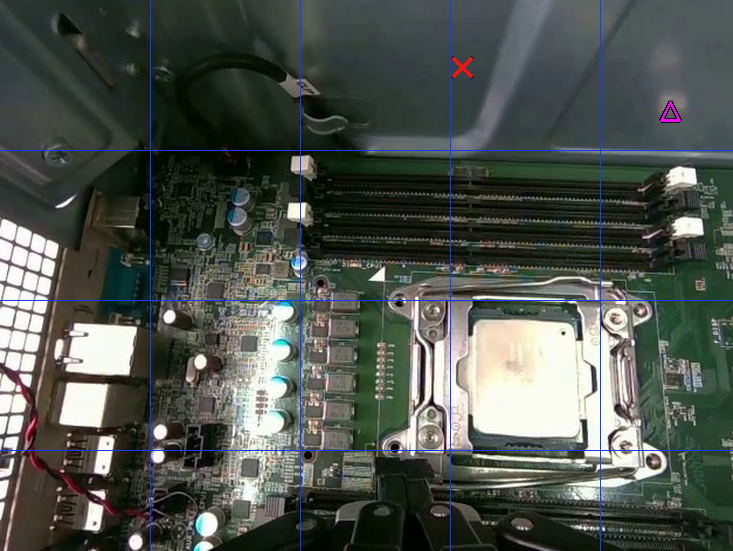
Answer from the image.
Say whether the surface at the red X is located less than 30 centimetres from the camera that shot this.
Yes.

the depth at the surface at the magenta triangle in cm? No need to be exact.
16 centimetres.

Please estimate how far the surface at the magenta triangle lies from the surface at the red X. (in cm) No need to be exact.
8 centimetres.

